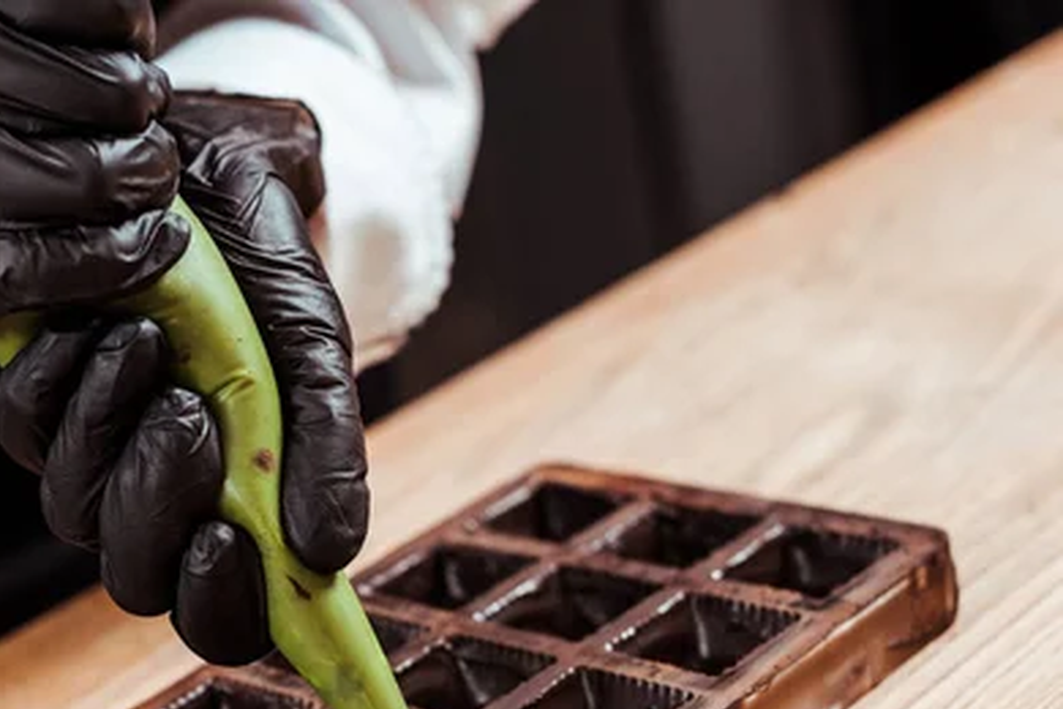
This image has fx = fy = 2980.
From the viewpoint of this photo, the black latex glove at 170,434 is 590 mm away.
